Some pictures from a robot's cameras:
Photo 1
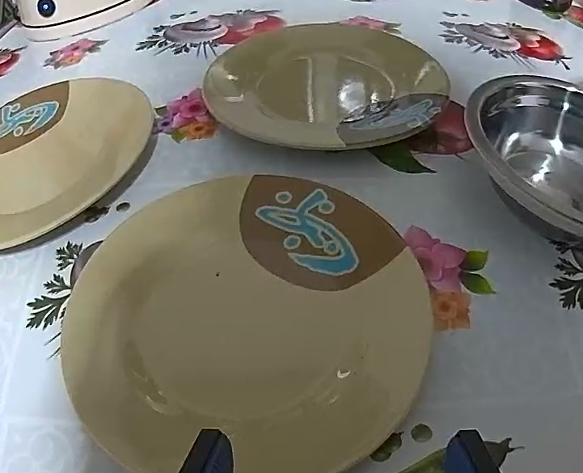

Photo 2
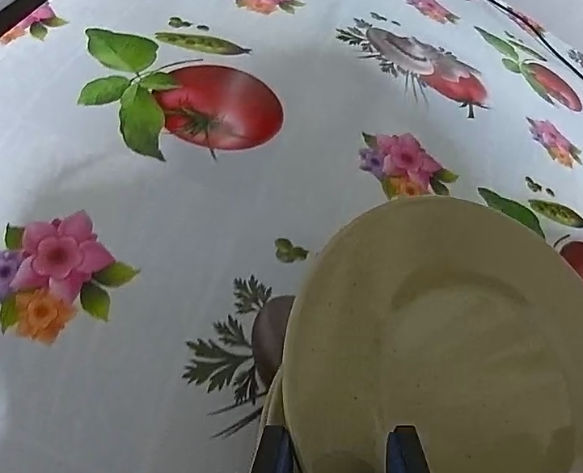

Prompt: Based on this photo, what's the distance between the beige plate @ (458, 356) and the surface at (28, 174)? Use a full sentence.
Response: The 3D distance between the beige plate @ (458, 356) and the surface at (28, 174) comes to 19 cm.

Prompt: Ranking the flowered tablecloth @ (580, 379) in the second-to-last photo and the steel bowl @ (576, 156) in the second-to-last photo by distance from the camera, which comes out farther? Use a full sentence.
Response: For the flowered tablecloth @ (580, 379) in the second-to-last photo versus the steel bowl @ (576, 156) in the second-to-last photo, the deeper object is the steel bowl.

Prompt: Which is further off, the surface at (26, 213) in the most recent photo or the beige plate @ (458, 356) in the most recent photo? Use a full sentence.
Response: Between the surface at (26, 213) in the most recent photo and the beige plate @ (458, 356) in the most recent photo, the greater distance from the camera belongs to the surface at (26, 213) in the most recent photo.

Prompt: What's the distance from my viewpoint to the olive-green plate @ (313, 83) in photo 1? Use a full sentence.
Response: The olive-green plate @ (313, 83) in photo 1 is at a depth of 31 cm.

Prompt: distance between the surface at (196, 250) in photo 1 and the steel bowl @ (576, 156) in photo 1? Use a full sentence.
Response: From the surface at (196, 250) in photo 1 to the steel bowl @ (576, 156) in photo 1 it is 22 cm.

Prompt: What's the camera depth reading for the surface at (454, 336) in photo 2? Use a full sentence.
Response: The depth at the surface at (454, 336) in photo 2 is 16 cm.

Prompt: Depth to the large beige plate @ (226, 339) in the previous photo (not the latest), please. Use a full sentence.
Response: Relative to the camera, the large beige plate @ (226, 339) in the previous photo (not the latest) sits at a depth of 19 cm.

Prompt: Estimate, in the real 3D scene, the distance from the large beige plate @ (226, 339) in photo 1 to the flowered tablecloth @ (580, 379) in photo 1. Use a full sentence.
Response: Taking depth into account, the large beige plate @ (226, 339) in photo 1 and the flowered tablecloth @ (580, 379) in photo 1 are 15 cm apart.

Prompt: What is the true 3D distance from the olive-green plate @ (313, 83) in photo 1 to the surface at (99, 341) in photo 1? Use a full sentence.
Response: The distance from the olive-green plate @ (313, 83) in photo 1 to the surface at (99, 341) in photo 1 is 21 cm.

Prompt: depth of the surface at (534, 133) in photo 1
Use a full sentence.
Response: Looking through the camera, the surface at (534, 133) in photo 1 is about 26 cm away.

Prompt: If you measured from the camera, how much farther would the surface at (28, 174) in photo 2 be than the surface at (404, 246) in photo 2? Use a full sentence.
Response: Seen from the camera, the surface at (28, 174) in photo 2 lies further off than the surface at (404, 246) in photo 2 by about 3 cm.

